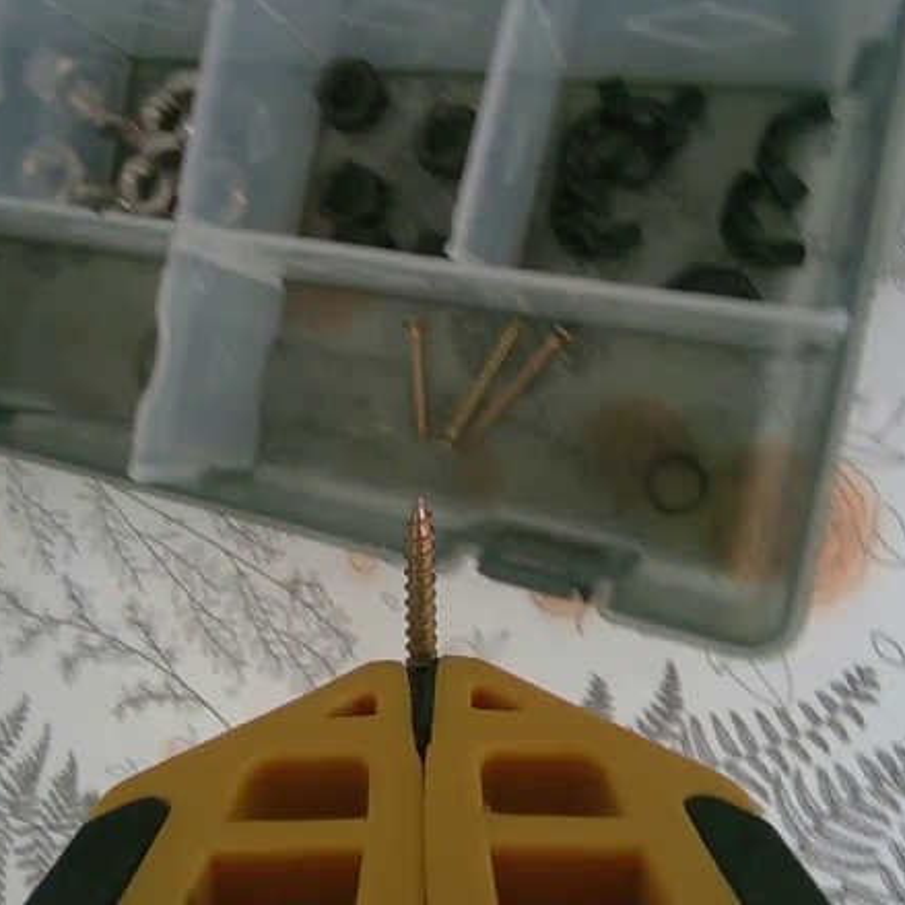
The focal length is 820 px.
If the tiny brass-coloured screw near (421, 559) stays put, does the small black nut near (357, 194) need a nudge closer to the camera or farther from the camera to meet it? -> closer
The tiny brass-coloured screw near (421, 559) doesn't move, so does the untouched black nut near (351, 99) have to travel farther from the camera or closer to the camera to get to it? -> closer
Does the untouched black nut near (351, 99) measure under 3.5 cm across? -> Yes
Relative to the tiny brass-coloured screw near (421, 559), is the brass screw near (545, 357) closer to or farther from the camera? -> farther
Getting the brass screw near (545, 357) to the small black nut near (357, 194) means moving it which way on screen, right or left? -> left
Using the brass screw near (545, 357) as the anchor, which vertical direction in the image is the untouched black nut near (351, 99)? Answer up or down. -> up
